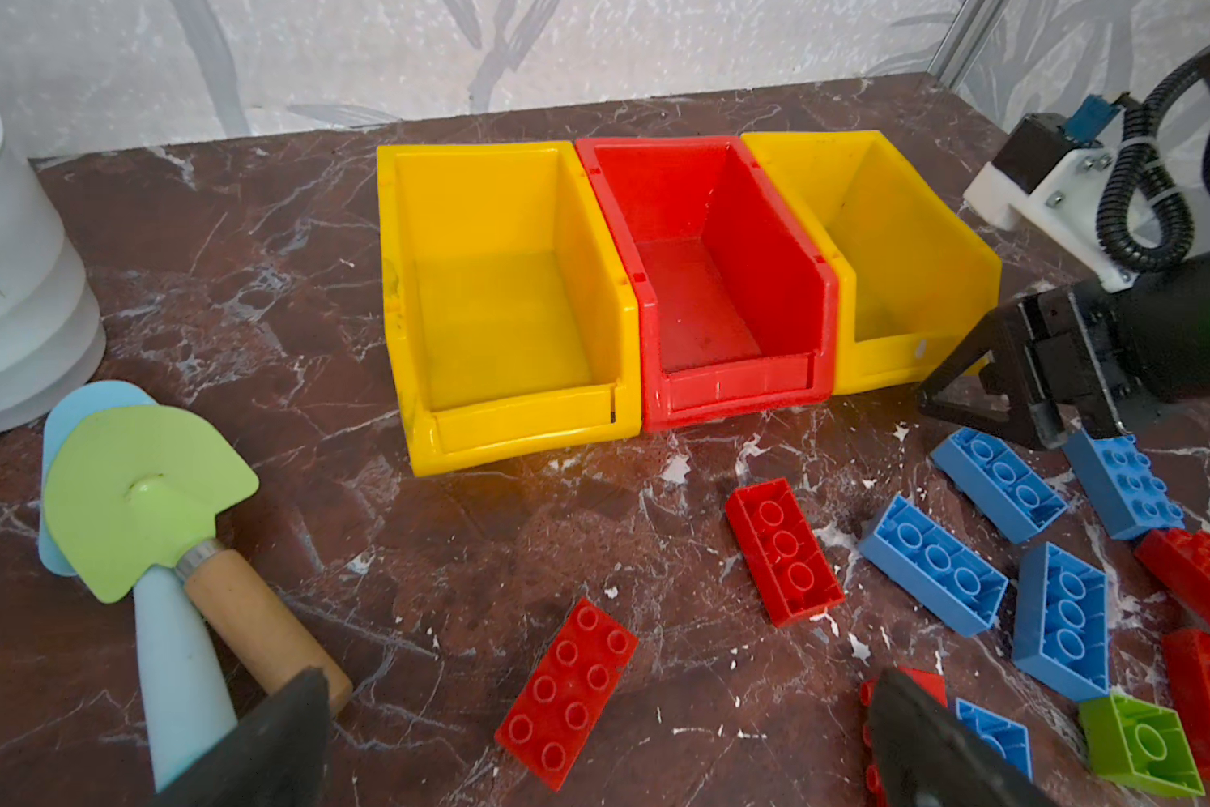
Depth comparison of the long red lego near 556,710 and the blue brick near 950,579: the farther is the blue brick.
To grasp the long red lego near 556,710, the gripper must open about 3.2 centimeters.
The span of the blue brick near 950,579 from edge to edge is 3.9 centimeters.
Measured in 3D, the distance from the long red lego near 556,710 to the blue brick near 950,579 is 20.9 centimeters.
